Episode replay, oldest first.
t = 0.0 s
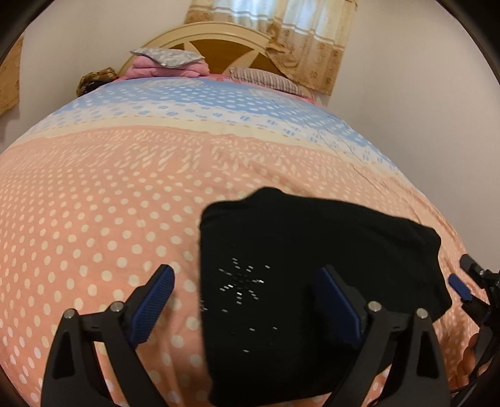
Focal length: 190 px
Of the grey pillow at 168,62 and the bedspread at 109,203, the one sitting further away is the grey pillow.
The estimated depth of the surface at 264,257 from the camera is fourteen centimetres.
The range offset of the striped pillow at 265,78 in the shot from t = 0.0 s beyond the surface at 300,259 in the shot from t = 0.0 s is ninety-six centimetres.
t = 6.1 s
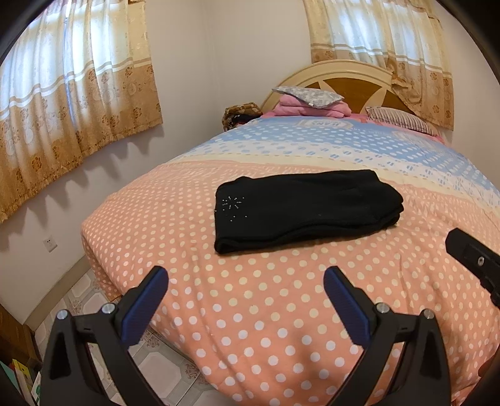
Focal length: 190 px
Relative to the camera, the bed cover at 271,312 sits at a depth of sixteen centimetres.
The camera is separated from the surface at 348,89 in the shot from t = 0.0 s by one hundred thirty-six centimetres.
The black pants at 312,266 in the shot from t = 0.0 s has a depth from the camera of fourteen centimetres.
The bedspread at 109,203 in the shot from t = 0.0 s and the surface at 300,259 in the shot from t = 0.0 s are nineteen centimetres apart.
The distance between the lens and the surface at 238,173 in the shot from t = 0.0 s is twenty-three centimetres.
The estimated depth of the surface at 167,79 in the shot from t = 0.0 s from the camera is seventy-seven centimetres.
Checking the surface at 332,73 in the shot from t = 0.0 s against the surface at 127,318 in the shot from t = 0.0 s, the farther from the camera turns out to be the surface at 332,73 in the shot from t = 0.0 s.
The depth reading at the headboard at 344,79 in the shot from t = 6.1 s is one hundred twelve centimetres.
